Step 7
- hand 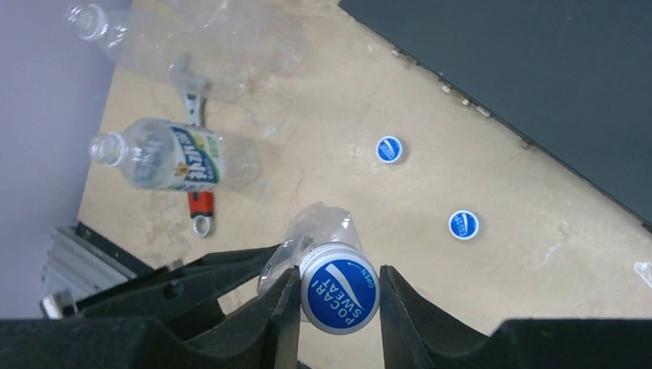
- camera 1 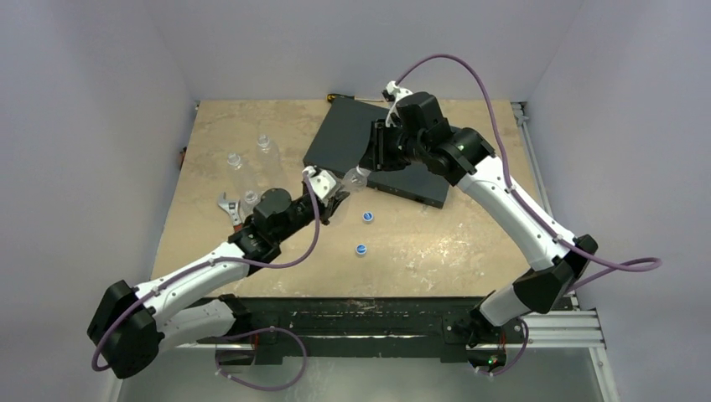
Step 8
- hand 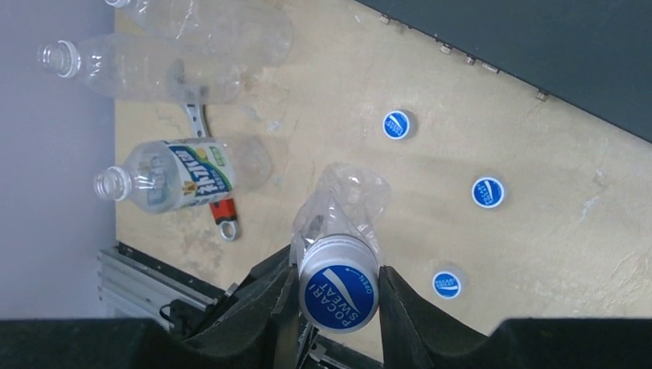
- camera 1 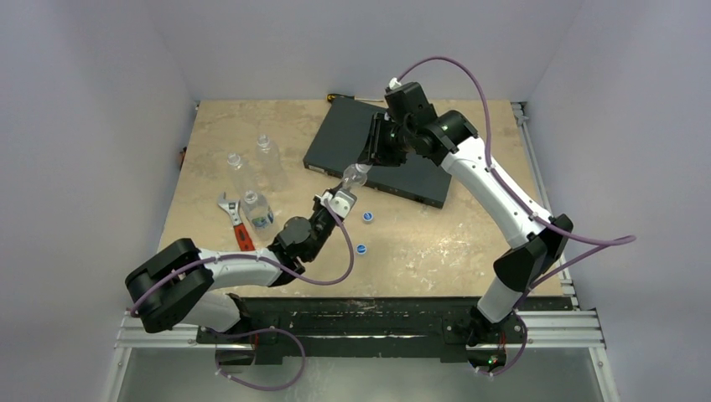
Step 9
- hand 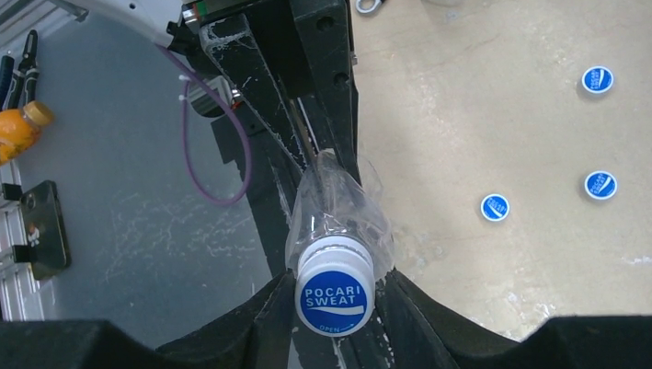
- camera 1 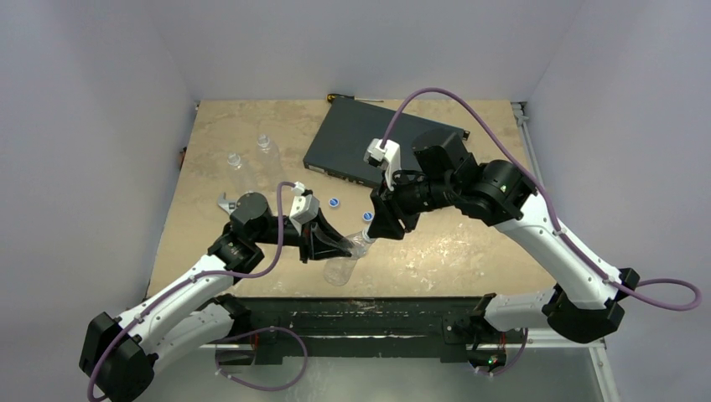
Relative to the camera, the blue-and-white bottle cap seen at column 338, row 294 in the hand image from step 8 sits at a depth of one hundred thirty-three millimetres.
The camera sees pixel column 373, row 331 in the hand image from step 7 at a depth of four hundred forty-five millimetres.
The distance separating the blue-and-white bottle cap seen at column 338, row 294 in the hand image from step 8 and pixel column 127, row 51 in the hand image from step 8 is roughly three hundred fifty-eight millimetres.
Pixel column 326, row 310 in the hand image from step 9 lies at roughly one hundred forty millimetres from the camera.
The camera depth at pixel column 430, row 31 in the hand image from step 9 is four hundred eighty millimetres.
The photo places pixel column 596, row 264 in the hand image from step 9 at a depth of three hundred eighty-seven millimetres.
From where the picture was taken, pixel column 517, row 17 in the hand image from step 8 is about three hundred millimetres away.
